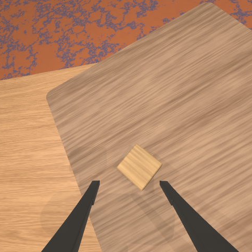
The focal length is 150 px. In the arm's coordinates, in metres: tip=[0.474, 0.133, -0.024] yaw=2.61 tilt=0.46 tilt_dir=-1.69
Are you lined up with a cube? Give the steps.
Cube: pixel (139, 166)
Spot straight below the gripper: (134, 182)
Error right in the picture ≈ 0.010 m
Error up in the picture ≈ 0.018 m
Picture right, in the arm's axes = (cos(yaw), sin(yaw)) = (cos(2.61), sin(2.61)) = (-0.862, 0.507)
Picture up, in the arm's axes = (-sin(yaw), cos(yaw)) = (-0.507, -0.862)
Move = error right × picture right + error up × picture up = 0.010 × (-0.862, 0.507) + 0.018 × (-0.507, -0.862) = (-0.018, -0.010) m
Goal = tip + move = (0.474, 0.133) + (-0.018, -0.010) = (0.456, 0.123) m
Distance to move = √((-0.018)² + (-0.010)²) = 0.021 m
Lined up (within 0.02 m)? 0.021 ≥ 0.02, so no
